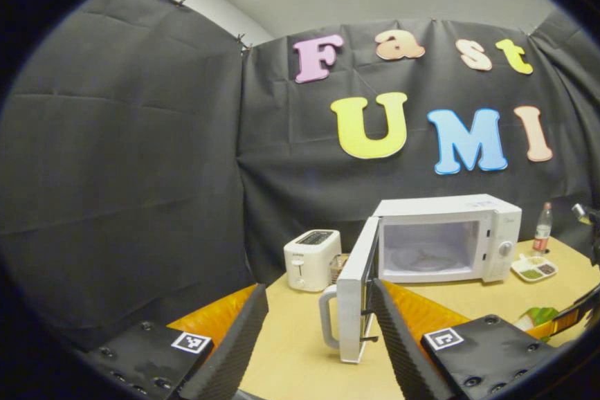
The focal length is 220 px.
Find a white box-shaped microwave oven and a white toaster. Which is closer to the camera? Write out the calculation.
White box-shaped microwave oven: pixel (473, 227), depth ≈ 53.4 cm
White toaster: pixel (313, 249), depth ≈ 62.0 cm
Depths: 53.4 < 62.0
Answer: white box-shaped microwave oven
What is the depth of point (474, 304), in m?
0.39
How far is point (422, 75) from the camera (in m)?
0.85
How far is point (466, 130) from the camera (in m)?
0.79
